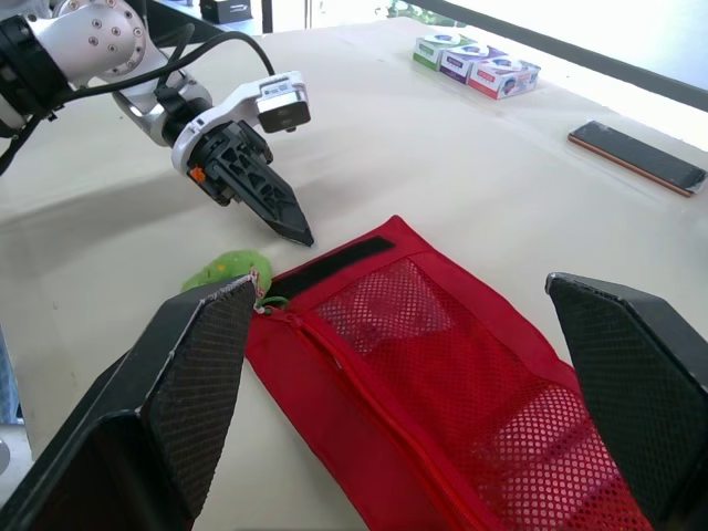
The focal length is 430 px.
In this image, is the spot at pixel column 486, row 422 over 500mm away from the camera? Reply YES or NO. NO
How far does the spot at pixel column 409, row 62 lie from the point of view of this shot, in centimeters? 71.3cm
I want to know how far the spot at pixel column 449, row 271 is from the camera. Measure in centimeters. 34.5cm
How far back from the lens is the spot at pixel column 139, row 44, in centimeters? 31.2cm
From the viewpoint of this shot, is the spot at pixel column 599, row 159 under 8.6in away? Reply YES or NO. NO
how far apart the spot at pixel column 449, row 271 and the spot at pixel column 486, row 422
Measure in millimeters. 126mm
